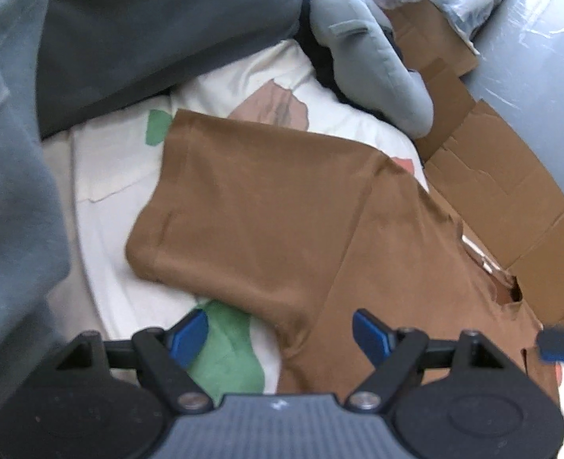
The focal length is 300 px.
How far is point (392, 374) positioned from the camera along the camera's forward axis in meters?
0.067

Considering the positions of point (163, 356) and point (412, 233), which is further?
point (412, 233)

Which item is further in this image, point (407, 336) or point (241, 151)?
point (241, 151)

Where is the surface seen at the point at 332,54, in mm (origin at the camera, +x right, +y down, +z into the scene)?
(64, -219, 316)

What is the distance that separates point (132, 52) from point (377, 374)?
0.880 ft

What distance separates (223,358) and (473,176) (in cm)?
57.7

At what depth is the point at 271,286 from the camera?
16.9 centimetres

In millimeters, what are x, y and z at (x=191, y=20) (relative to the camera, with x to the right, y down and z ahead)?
(-81, -188, 204)

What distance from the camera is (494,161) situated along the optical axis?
17.94 inches

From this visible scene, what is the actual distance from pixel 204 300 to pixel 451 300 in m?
0.253

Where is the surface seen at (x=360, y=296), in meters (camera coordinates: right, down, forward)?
(0.060, 0.050, 0.212)

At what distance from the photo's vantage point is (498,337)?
0.275m

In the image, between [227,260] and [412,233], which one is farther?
[412,233]

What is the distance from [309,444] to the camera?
0.043 meters

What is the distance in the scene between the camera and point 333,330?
18.2cm

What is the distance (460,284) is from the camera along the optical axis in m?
0.290

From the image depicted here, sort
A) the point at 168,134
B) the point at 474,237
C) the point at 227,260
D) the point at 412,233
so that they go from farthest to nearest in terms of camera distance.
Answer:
the point at 474,237, the point at 412,233, the point at 168,134, the point at 227,260

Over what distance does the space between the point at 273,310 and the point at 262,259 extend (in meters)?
0.037

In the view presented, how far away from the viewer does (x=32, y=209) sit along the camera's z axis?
0.068 meters

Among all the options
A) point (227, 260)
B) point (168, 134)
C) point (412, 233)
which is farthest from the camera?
point (412, 233)

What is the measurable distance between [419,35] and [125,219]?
1.866 ft

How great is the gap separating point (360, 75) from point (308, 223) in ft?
0.707

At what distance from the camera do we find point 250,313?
156mm
